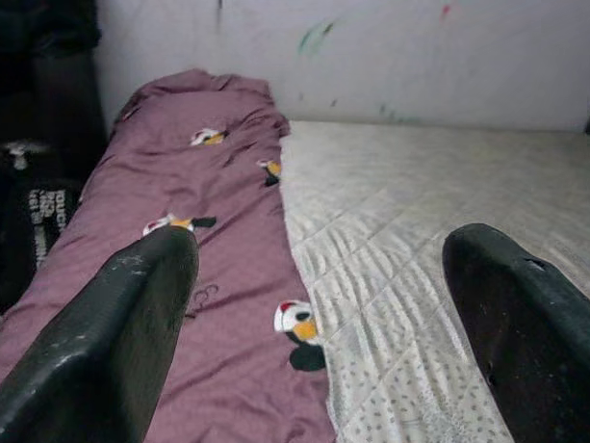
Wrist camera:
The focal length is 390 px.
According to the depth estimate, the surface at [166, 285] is 80 millimetres from the camera.
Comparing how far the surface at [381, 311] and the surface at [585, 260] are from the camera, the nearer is the surface at [381, 311].
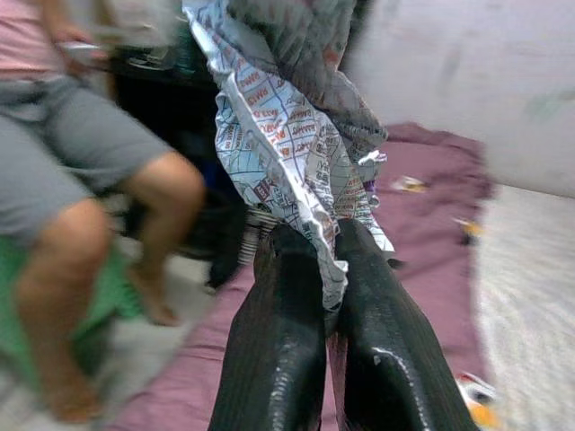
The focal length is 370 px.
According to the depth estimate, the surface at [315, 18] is 88 millimetres from the camera.
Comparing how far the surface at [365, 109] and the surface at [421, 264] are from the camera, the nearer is the surface at [365, 109].
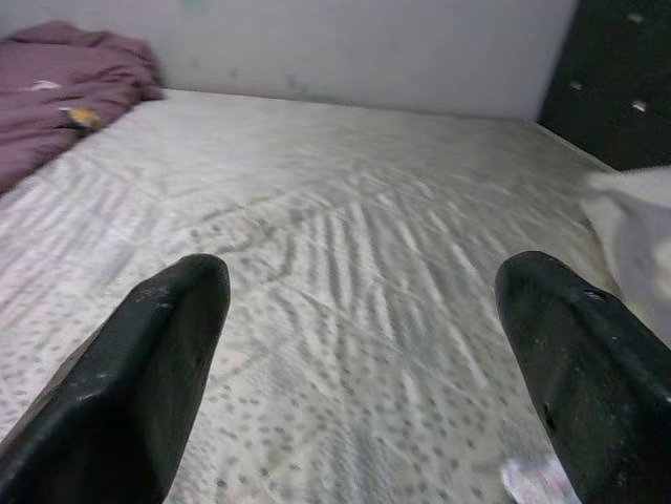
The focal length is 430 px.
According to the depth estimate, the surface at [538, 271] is 87 millimetres from the camera.
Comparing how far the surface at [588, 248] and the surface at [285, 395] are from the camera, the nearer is the surface at [285, 395].
